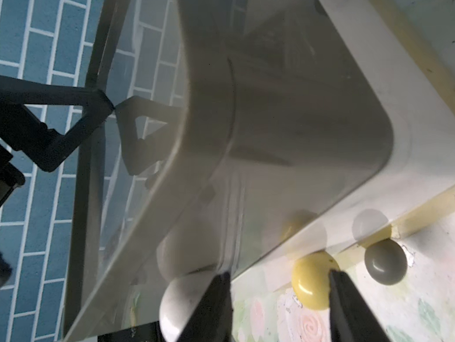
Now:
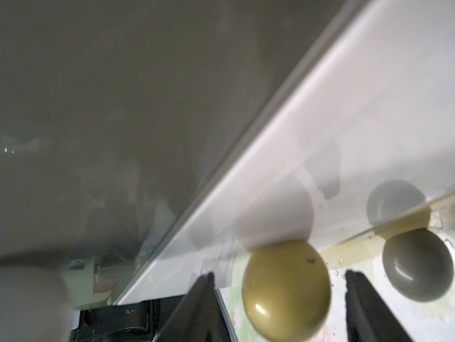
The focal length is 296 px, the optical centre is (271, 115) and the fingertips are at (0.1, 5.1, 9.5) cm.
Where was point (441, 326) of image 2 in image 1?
[404, 304]
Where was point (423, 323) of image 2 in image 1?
[392, 305]
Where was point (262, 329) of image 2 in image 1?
[304, 301]
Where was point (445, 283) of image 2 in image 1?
[402, 272]
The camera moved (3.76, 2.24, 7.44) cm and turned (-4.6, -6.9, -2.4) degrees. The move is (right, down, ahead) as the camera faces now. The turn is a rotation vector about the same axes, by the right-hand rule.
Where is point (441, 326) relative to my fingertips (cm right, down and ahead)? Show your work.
Match in image 1: (404, 304)
Lens distortion: small, but non-square pixels can throw off triangulation
Depth ≈ 15.2 cm
Right of the camera ≈ 8.8 cm
Down from the camera ≈ 10.1 cm
From the fingertips = (right, down, depth) - fingertips = (8.8, 10.1, 15.2) - (0.1, 5.1, 9.5) = (8.7, 5.0, 5.7) cm
Between the fingers? no
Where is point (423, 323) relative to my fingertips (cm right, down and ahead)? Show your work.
Match in image 1: (392, 305)
Lens distortion: small, but non-square pixels can throw off triangulation
Depth ≈ 16.0 cm
Right of the camera ≈ 8.2 cm
Down from the camera ≈ 10.5 cm
From the fingertips = (right, down, depth) - fingertips = (8.2, 10.5, 16.0) - (0.1, 5.1, 9.5) = (8.1, 5.4, 6.5) cm
Between the fingers? no
